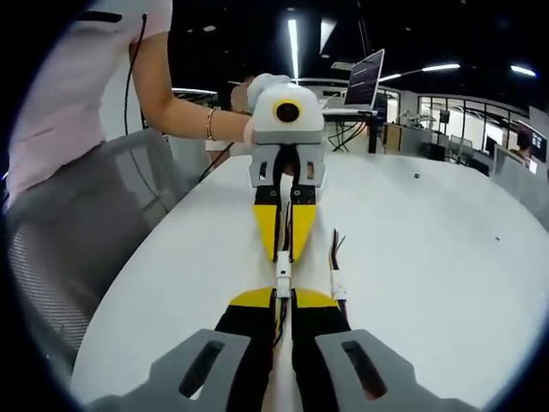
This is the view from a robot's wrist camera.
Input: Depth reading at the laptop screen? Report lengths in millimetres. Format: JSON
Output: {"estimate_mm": 482}
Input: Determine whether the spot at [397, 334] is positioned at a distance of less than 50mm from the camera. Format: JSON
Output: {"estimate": false}
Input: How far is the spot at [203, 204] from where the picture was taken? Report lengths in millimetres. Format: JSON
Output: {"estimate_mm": 294}
